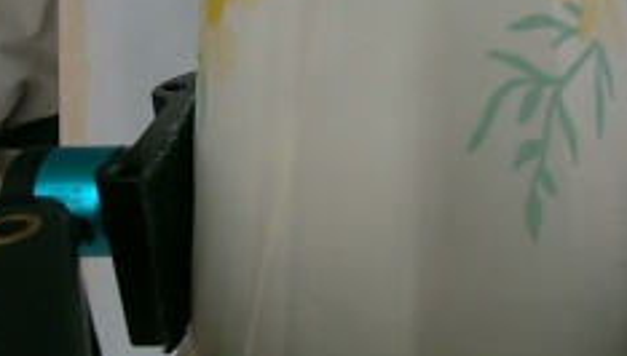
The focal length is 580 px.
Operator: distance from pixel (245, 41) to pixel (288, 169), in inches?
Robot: 0.6 in.
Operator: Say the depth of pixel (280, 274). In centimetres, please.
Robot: 6.8 cm.
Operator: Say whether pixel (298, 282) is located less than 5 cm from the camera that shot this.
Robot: No.
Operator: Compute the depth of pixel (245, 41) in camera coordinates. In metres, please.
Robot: 0.069 m.
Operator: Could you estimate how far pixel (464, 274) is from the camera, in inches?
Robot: 2.5 in.
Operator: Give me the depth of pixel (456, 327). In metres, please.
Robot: 0.063 m.
